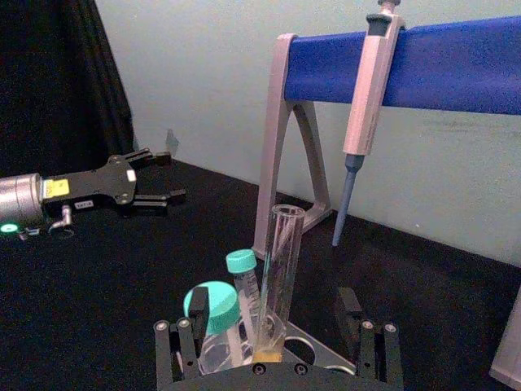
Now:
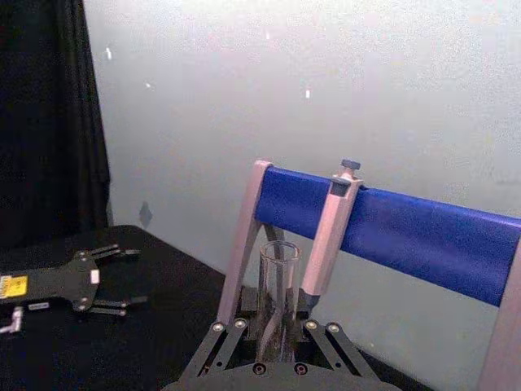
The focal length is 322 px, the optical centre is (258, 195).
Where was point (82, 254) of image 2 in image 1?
[116, 158]
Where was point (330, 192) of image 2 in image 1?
[367, 35]
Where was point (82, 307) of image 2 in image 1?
[125, 201]
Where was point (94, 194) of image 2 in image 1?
[118, 131]
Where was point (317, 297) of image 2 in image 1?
[361, 158]
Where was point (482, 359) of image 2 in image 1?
out of view
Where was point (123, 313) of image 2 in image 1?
[164, 204]
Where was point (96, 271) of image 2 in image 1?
[132, 171]
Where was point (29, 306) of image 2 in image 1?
[75, 205]
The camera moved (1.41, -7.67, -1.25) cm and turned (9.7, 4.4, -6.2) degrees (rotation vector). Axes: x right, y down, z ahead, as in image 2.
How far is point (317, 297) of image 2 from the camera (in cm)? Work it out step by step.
In image 1: (361, 158)
Lens distortion: small
Without the rotation = (361, 158) rotated by (-9.7, -4.4, 6.2) degrees = (335, 223)
Shift in y = 223 − 297 = -74 px
Pixels from centre = 223 − 195 = 28 px
Depth = (focal length × move down − pixels from centre × move ahead) / shift = (322 × (-7.67) − 28 × (-1.25)) / (-74) = (-2469.74 − (-35)) / (-74) = -2434.74 / (-74) = 32.9 cm
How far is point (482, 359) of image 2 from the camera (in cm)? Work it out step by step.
In image 1: out of view, so can't triangulate
Depth ≈ 37.6 cm
